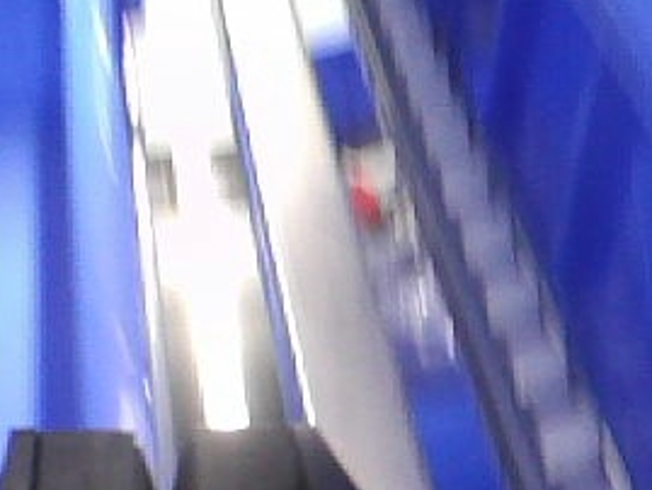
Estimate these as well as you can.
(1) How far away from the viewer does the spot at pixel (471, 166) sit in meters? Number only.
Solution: 0.591
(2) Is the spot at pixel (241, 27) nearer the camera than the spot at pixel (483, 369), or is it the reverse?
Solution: spot at pixel (483, 369)
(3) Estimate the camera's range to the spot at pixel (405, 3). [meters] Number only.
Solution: 0.671
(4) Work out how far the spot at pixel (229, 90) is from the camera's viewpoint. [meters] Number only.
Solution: 0.594
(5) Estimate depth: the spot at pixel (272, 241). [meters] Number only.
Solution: 0.499
